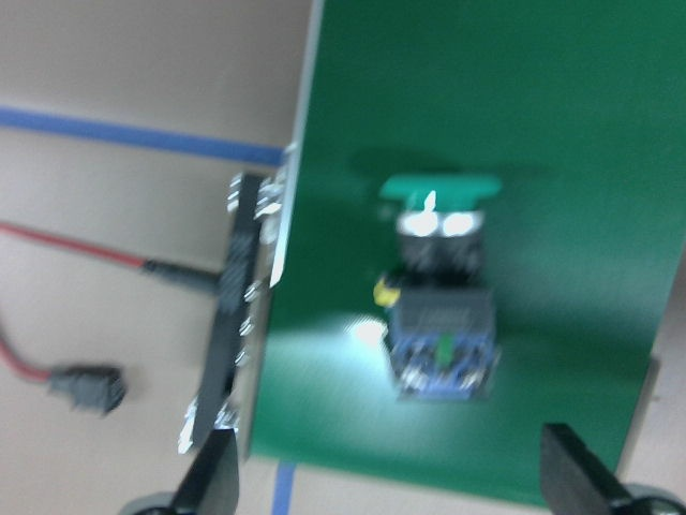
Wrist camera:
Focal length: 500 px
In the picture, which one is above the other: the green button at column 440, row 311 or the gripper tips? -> the green button at column 440, row 311
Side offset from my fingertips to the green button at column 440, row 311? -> 2 cm to the right
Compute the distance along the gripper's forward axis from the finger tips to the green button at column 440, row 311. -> 2 cm
